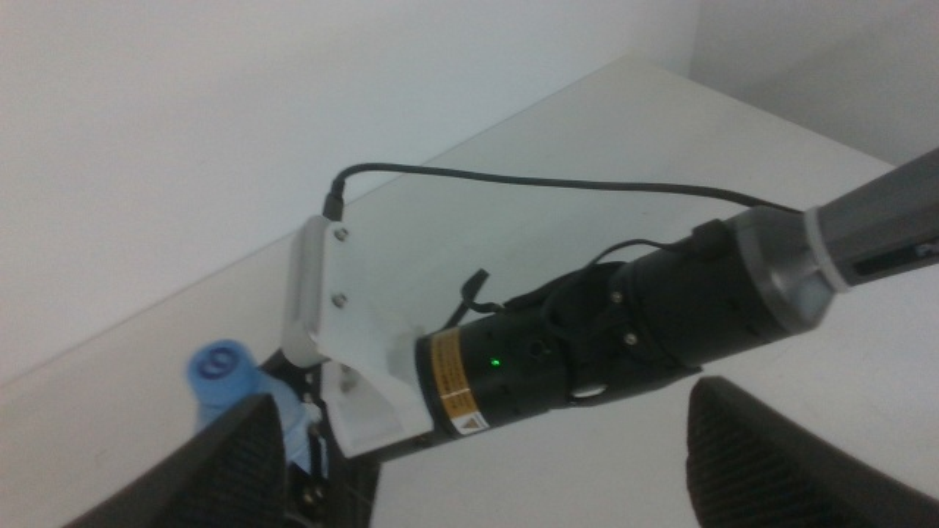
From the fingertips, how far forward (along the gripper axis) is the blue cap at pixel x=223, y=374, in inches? Still 7.3 inches.
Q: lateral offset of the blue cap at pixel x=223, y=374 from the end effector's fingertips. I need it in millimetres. 123 millimetres left or so.
